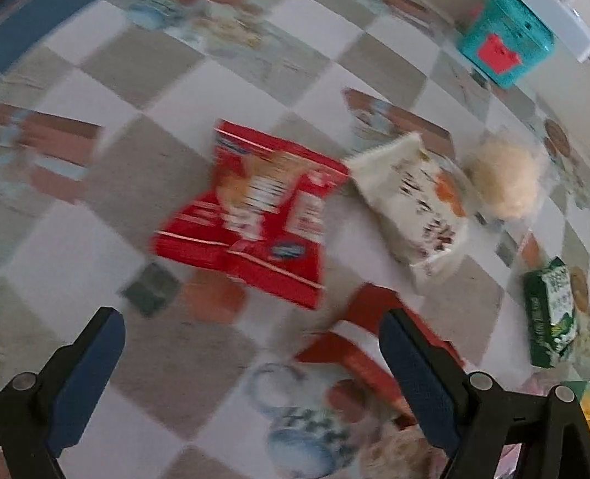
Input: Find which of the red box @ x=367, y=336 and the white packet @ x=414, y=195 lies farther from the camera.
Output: the white packet
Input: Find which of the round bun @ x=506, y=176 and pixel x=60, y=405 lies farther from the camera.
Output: the round bun @ x=506, y=176
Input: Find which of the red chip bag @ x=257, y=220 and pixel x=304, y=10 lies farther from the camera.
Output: pixel x=304, y=10
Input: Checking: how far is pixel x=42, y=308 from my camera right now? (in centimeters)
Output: 13.2 centimeters
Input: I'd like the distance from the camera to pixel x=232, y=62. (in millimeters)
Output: 198 millimeters
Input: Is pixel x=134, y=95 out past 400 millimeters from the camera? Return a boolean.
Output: false
